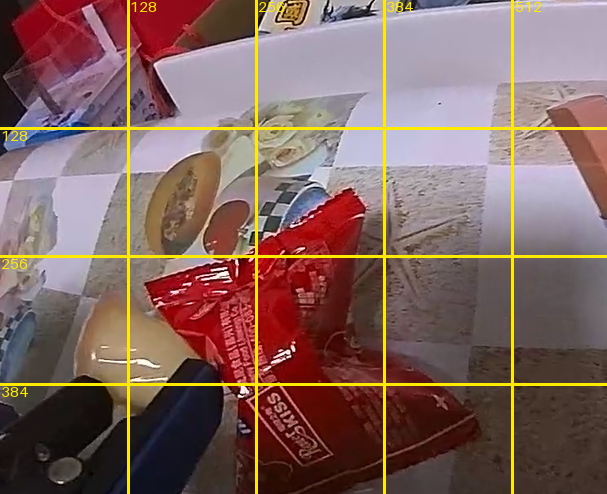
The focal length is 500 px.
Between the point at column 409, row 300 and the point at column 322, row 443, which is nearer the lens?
point at column 322, row 443

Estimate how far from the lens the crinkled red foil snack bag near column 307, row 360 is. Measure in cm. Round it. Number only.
11

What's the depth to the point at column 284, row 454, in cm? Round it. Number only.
12

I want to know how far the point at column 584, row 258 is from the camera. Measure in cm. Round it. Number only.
14

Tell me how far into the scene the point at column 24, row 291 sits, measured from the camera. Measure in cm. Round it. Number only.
26

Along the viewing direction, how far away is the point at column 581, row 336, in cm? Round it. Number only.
13

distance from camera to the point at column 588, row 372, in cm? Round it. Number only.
12

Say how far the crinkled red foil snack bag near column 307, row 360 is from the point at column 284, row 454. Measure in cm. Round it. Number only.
3

